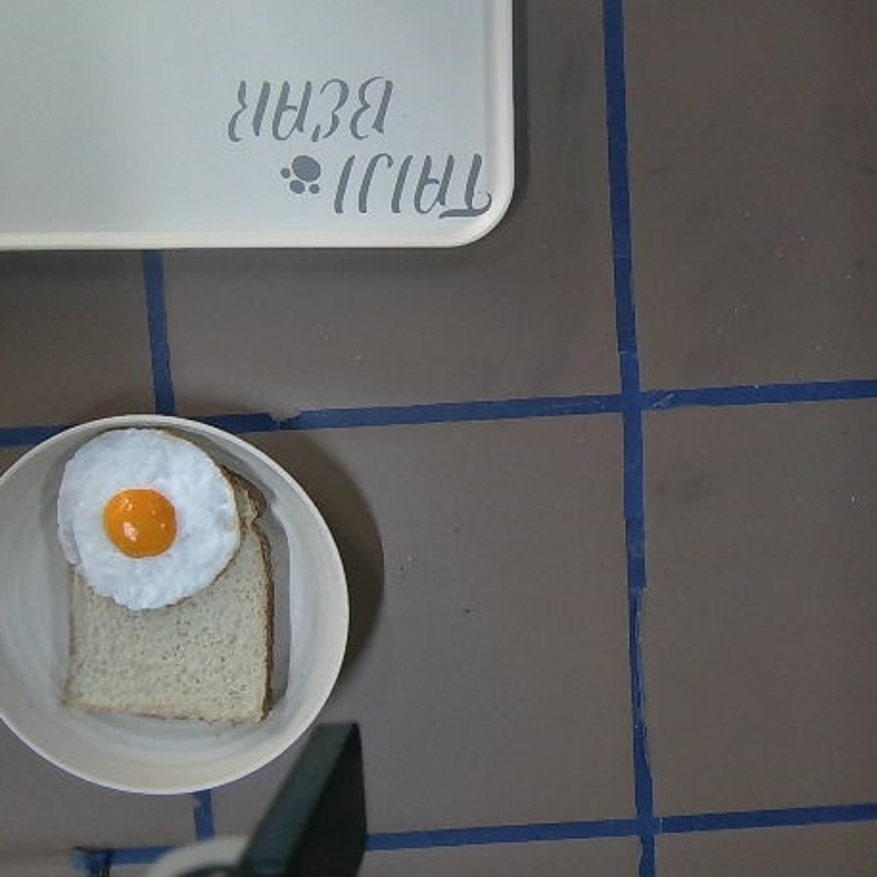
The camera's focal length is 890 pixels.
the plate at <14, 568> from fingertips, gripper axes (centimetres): left by 30.2, down by 5.7, forward by 30.4
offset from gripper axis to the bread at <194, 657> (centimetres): left by 20.6, down by 10.2
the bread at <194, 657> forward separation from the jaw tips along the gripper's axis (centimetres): 29.8
